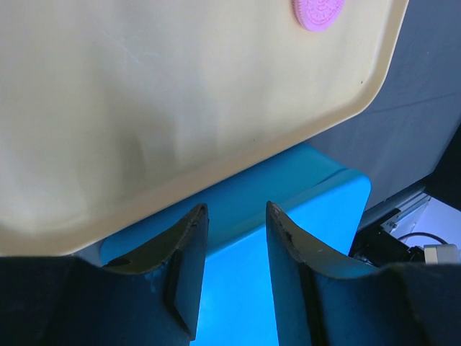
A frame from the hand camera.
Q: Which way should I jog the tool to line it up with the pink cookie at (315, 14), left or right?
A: Right
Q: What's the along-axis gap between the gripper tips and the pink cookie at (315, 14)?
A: 10.8 cm
